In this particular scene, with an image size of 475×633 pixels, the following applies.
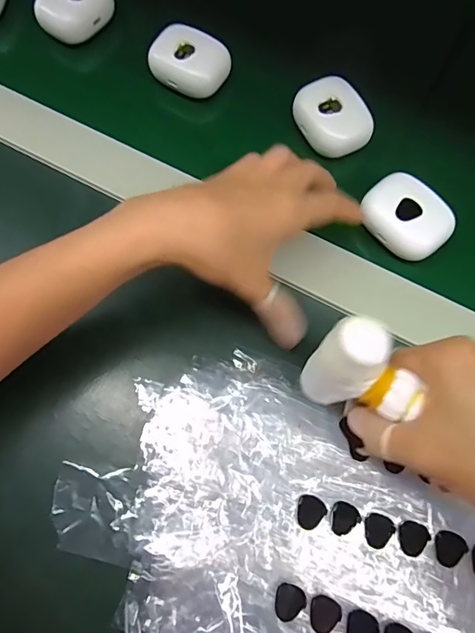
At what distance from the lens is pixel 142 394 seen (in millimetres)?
284

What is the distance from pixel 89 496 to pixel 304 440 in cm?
12.9

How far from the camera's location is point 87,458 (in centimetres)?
27.2

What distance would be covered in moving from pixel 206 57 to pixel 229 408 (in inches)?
10.21

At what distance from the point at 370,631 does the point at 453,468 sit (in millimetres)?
118

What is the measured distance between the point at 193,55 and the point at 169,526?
0.325 metres

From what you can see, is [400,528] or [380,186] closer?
[400,528]

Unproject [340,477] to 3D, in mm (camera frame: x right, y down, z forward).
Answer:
(59, 93, 264)

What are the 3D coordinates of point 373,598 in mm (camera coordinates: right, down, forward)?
(72, 149, 242)

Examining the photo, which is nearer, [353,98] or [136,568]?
[136,568]

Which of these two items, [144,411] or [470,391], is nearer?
[470,391]

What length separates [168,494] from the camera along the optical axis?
263 mm

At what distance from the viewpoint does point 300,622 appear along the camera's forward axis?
0.791 ft

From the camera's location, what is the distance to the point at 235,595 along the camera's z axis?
24.7cm

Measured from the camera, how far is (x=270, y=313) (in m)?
0.262

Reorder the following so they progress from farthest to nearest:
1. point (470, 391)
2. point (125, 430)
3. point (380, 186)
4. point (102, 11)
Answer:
point (102, 11), point (380, 186), point (125, 430), point (470, 391)

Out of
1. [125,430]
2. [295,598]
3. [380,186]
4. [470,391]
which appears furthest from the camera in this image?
[380,186]

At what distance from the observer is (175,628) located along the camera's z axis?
0.802 feet

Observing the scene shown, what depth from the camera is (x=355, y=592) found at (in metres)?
0.243

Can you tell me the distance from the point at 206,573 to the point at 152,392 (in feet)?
0.346

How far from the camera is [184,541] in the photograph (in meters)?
0.254

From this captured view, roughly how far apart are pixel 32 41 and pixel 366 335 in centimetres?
39.9

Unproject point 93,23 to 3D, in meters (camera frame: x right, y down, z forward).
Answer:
(-0.116, -0.237, 0.371)
